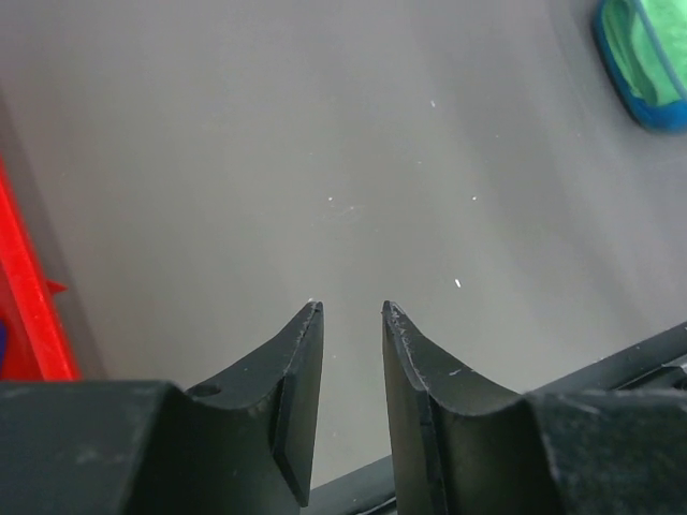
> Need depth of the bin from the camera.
46.7 centimetres from the camera.
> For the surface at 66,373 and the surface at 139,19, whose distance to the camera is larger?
I think the surface at 139,19.
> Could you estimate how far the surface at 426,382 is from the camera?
It's about 7.9 centimetres away.
